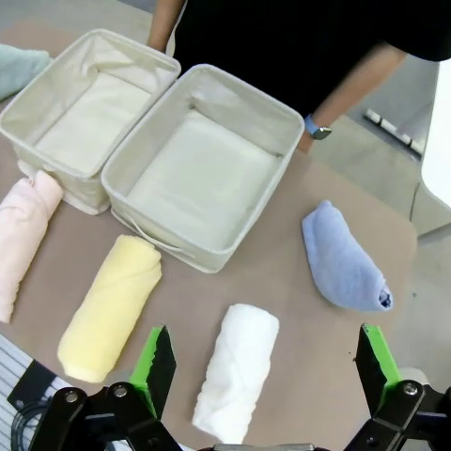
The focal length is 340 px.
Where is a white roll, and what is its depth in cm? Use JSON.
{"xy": [238, 369], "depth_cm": 46.4}
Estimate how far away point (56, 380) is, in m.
0.55
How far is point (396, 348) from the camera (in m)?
1.66
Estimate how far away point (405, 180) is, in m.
1.97
